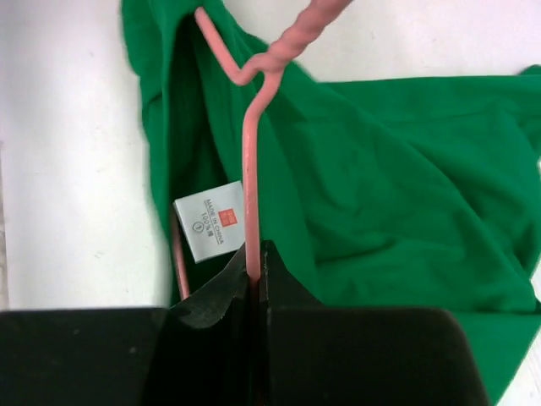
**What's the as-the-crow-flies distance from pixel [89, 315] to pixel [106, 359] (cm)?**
0.6 cm

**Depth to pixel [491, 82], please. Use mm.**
329 mm

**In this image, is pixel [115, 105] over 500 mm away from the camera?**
no

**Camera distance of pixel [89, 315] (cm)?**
3.4 cm

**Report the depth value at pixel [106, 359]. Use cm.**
3.1 cm

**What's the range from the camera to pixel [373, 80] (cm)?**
33.8 cm

